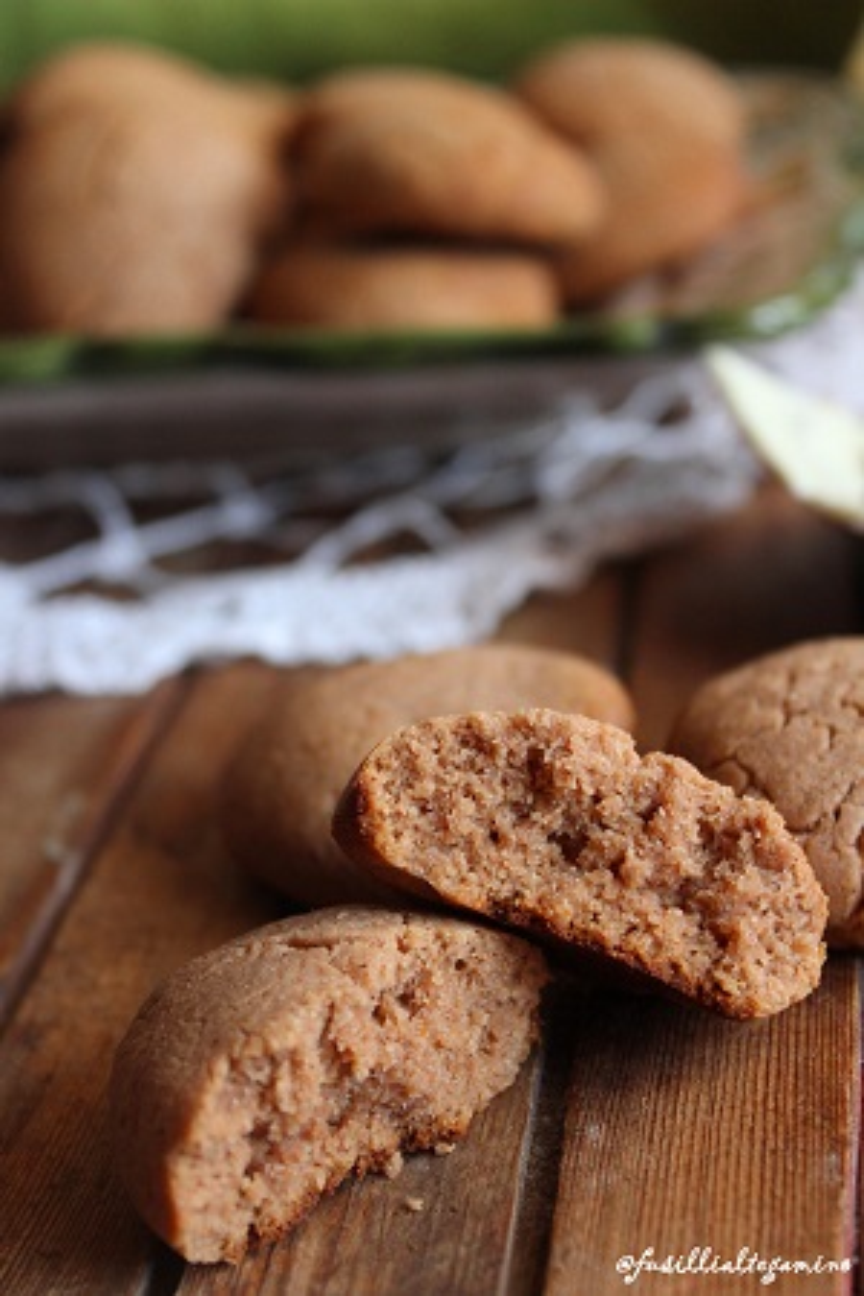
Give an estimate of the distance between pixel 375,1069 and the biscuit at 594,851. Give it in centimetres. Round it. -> 4 cm.
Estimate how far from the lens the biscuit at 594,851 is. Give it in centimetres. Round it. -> 33 cm.
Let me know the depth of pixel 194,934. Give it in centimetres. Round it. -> 38 cm.
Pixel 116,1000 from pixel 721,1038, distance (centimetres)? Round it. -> 9 cm.
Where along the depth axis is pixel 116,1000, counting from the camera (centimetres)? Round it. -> 37 cm.
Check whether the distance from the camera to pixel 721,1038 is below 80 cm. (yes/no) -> Yes.
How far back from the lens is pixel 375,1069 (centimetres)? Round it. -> 33 cm.
